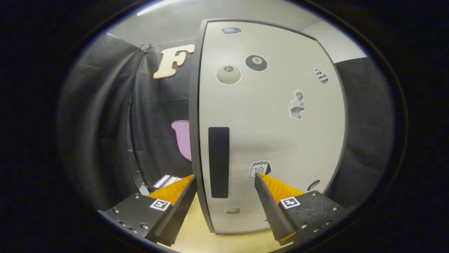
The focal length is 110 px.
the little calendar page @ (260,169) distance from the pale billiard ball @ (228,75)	20.7 cm.
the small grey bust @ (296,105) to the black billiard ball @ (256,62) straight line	12.2 cm.
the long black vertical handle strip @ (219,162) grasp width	3.6 cm.
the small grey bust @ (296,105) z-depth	18.7 cm.
